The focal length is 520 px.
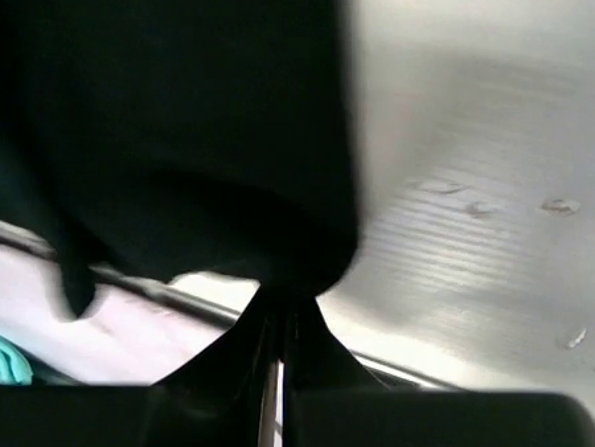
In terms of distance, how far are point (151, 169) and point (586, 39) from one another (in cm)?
10.4

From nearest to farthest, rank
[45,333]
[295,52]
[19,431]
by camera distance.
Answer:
1. [19,431]
2. [295,52]
3. [45,333]

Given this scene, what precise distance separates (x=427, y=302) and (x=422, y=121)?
0.220 ft

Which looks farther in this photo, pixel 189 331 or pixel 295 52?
pixel 189 331

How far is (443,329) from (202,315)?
0.111 m

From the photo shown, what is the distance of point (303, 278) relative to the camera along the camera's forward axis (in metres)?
0.145

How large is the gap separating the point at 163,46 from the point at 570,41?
0.073 m

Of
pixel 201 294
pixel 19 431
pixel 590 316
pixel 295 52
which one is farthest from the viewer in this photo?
pixel 201 294

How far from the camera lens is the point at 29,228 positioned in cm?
19.4

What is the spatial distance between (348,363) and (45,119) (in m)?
0.105

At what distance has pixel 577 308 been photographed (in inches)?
4.80

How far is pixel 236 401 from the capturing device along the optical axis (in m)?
0.066

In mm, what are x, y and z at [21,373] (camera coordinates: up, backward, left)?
(-188, -648, 345)

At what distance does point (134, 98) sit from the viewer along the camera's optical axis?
0.120m

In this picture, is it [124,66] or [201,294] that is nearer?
[124,66]

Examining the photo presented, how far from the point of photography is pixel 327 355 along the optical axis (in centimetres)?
9.0

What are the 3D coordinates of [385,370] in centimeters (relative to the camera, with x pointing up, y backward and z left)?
(-5.7, -19.9, -3.4)

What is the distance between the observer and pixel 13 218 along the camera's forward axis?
0.194 m

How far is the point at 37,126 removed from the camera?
14.2 cm

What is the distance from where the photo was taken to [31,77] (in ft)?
0.417

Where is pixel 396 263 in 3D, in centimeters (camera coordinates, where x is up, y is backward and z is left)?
(-1.1, -13.8, -2.6)

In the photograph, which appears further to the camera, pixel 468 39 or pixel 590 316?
pixel 590 316

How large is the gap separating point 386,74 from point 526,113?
0.025 meters
